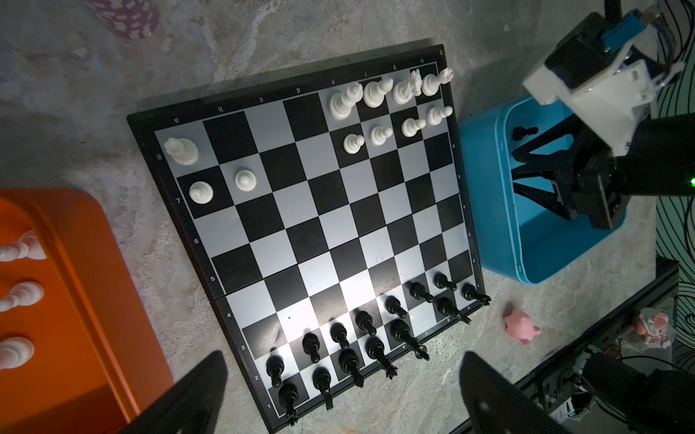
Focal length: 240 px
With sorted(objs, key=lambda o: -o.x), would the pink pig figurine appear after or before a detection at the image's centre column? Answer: Before
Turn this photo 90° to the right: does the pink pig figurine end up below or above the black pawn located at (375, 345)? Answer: Below
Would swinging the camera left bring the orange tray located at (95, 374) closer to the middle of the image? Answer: Yes
